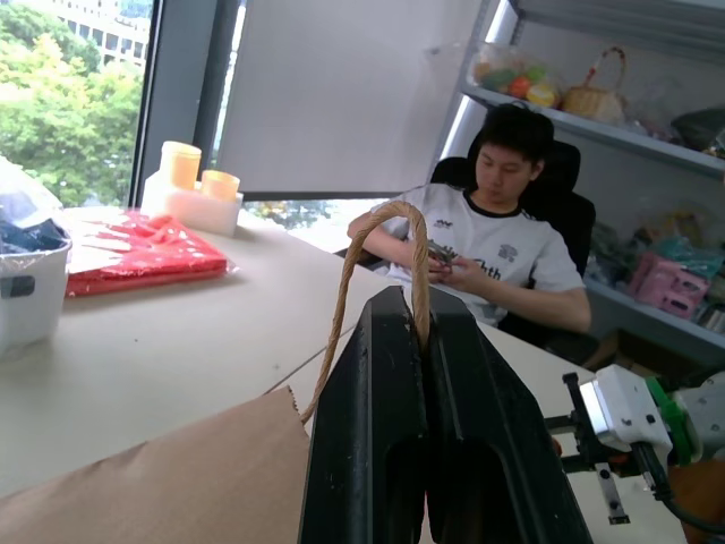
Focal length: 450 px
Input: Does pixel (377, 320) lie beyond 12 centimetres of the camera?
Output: No.
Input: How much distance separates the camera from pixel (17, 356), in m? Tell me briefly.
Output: Measured from the camera, pixel (17, 356) is 0.346 metres away.
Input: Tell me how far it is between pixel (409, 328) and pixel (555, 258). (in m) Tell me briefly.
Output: The estimated distance from pixel (555, 258) to pixel (409, 328) is 1.120 metres.
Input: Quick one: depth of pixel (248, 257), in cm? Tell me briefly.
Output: The z-distance from the camera to pixel (248, 257) is 67.3 centimetres.
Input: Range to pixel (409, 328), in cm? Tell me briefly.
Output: The range from the camera to pixel (409, 328) is 7.5 centimetres.
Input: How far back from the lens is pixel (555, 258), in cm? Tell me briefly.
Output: Pixel (555, 258) has a depth from the camera of 109.3 centimetres.
